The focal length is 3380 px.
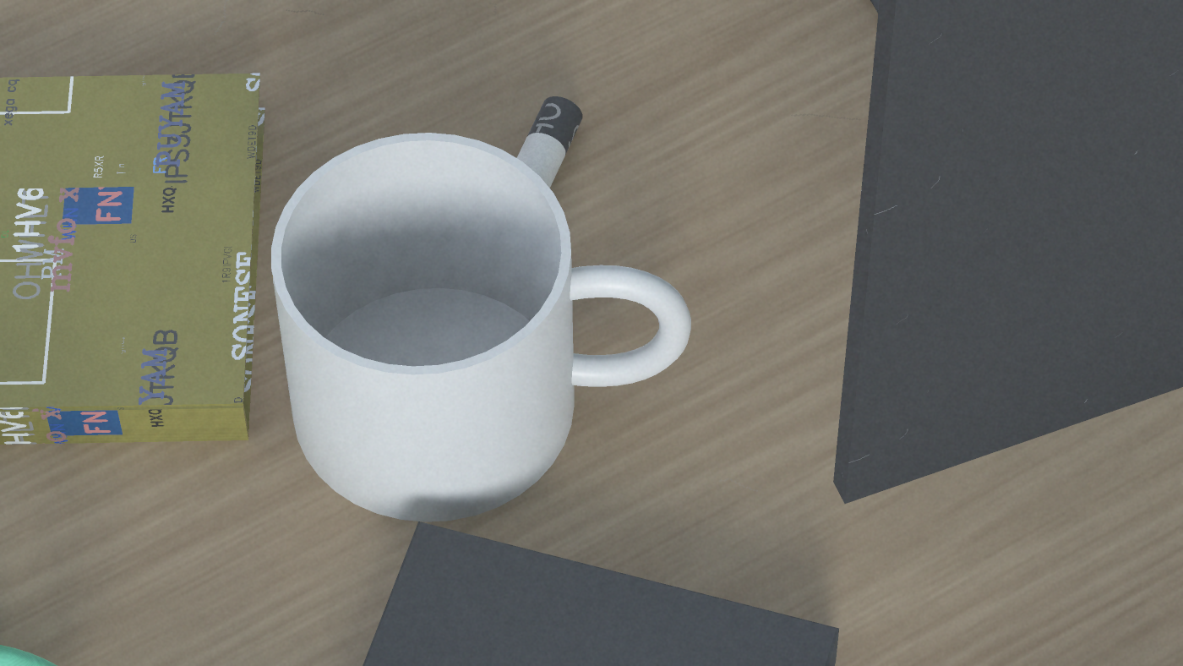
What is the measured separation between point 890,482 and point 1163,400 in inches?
6.26

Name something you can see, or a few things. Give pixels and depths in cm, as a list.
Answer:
- mug (438, 294): 110.4 cm

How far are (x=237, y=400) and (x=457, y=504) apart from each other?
77 millimetres

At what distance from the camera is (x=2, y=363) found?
1.07 m

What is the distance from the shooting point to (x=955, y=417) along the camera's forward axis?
0.94 m

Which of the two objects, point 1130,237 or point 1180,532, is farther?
point 1180,532

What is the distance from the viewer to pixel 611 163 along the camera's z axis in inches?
44.87

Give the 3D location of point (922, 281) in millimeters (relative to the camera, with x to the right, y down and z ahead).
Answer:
(86, -14, 882)

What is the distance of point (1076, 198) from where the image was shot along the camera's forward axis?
87.8 cm

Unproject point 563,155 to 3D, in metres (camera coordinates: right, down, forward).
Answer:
(-0.009, -0.060, 1.131)

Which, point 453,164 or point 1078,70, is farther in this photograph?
point 453,164

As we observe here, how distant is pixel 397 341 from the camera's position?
3.587 ft

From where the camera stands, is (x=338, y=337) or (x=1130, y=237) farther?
(x=338, y=337)

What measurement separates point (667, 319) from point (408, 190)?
94 millimetres

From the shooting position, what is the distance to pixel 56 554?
1053mm

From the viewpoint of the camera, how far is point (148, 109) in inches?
44.46

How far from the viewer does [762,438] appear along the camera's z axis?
107.6cm

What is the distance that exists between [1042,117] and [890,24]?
0.229 feet
